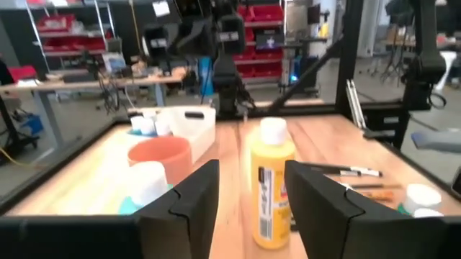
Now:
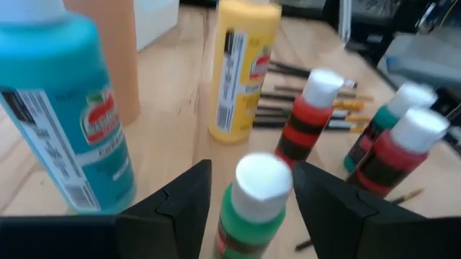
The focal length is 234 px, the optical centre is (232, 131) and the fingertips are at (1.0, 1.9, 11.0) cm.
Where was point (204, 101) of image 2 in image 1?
[246, 211]
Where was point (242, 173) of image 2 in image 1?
out of view
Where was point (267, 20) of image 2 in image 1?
[286, 157]
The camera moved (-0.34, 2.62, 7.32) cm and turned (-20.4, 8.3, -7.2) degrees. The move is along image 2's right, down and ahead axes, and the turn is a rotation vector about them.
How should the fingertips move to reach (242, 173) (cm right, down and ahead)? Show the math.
In image 1: out of view, so can't triangulate
Estimated depth: about 10.6 cm
Right of the camera = (x - centre x) * depth / focal length = (242 - 232) * 10.6 / 234 = 0.5 cm
Down from the camera = (y - centre y) * depth / focal length = (173 - 131) * 10.6 / 234 = 1.9 cm
From the fingertips = (right, down, depth) - fingertips = (0.5, 1.9, 10.6) - (1.0, 1.9, 11.0) = (-0.5, 0.0, -0.4) cm
Between the fingers? yes
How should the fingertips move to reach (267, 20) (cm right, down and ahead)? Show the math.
In image 1: (286, 157)
Lens distortion: small
Without the rotation = (286, 157) rotated by (20.4, -8.3, 7.2) degrees = (253, 77)
Parallax in y = 77 - 20 = 57 px
Pixels from centre = 77 - 131 = -54 px
Depth = (focal length * move down - pixels from centre * move ahead) / parallax = (234 * 2.62 - (-54) * 7.32) / 57 = (613.08 - (-395.28)) / 57 = 1008.36 / 57 = 17.7 cm
Right of the camera = (x - centre x) * depth / focal length = (267 - 232) * 17.7 / 234 = 2.6 cm
Down from the camera = (y - centre y) * depth / focal length = (20 - 131) * 17.7 / 234 = -8.4 cm
From the fingertips = (right, down, depth) - fingertips = (2.6, -8.4, 17.7) - (1.0, 1.9, 11.0) = (1.6, -10.3, 6.7) cm
Between the fingers? no
